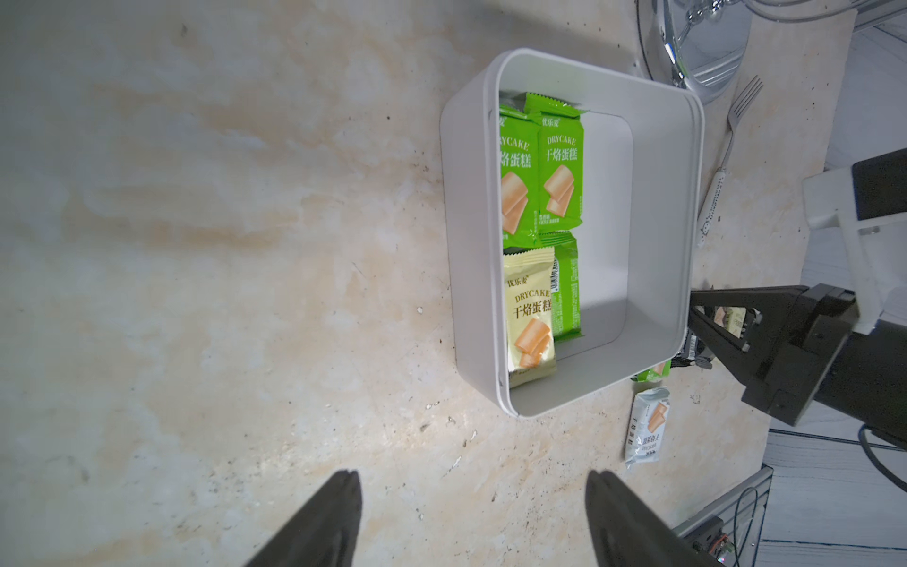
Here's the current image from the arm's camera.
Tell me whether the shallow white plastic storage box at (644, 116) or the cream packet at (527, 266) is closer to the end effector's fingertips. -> The cream packet
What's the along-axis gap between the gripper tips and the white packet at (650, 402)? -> About 18.7 centimetres
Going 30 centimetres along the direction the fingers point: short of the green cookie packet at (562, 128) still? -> No
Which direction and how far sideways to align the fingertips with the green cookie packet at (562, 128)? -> 6.7 centimetres to the right
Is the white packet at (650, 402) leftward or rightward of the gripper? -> Right
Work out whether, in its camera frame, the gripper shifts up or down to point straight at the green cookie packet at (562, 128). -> Up
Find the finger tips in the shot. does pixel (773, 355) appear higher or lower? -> Higher
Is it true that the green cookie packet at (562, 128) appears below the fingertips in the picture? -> No
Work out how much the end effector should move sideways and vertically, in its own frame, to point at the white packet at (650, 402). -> 19.9 centimetres to the right; 15.7 centimetres down
